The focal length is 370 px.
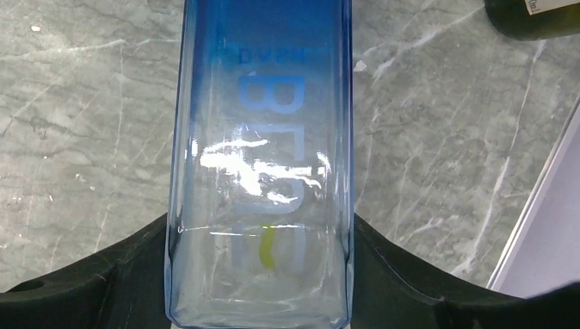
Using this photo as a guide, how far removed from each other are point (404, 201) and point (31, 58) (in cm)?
26.7

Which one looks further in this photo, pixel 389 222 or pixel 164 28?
pixel 389 222

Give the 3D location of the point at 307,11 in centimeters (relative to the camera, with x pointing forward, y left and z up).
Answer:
(12.5, -0.6, 5.1)

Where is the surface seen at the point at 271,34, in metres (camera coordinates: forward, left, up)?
(0.123, 0.006, 0.042)

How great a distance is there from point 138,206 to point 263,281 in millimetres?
156

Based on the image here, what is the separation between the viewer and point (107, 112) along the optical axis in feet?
0.731

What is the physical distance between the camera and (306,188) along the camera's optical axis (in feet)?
0.377

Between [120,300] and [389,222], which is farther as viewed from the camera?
[389,222]

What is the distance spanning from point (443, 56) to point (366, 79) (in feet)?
0.216

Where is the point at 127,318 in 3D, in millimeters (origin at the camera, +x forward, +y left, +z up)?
(87, 39, -37)

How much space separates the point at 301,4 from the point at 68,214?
193 millimetres

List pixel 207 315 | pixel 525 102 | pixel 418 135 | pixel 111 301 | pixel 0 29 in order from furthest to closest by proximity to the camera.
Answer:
1. pixel 525 102
2. pixel 418 135
3. pixel 0 29
4. pixel 207 315
5. pixel 111 301

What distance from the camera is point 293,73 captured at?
0.121 m

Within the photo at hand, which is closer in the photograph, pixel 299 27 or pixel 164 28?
pixel 299 27

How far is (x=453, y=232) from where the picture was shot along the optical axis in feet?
1.026

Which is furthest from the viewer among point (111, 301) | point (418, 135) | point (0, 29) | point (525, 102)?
point (525, 102)

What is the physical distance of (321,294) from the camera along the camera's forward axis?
0.110m

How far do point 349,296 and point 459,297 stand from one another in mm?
55

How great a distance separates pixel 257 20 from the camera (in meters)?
0.123

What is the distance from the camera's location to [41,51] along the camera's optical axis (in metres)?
0.208

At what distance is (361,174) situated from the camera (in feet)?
0.916

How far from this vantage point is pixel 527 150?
1.054 feet

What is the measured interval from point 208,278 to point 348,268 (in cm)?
4.2
